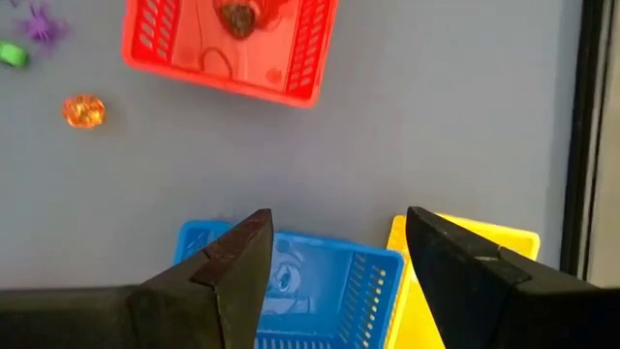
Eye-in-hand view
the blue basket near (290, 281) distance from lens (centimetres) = 26.2
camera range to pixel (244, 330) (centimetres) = 7.6
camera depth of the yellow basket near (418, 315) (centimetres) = 29.5
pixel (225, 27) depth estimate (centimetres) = 22.8
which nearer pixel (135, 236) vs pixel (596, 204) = pixel (135, 236)
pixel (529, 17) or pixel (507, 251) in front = pixel (507, 251)
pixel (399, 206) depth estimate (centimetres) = 28.1
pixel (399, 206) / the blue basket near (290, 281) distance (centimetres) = 11.6
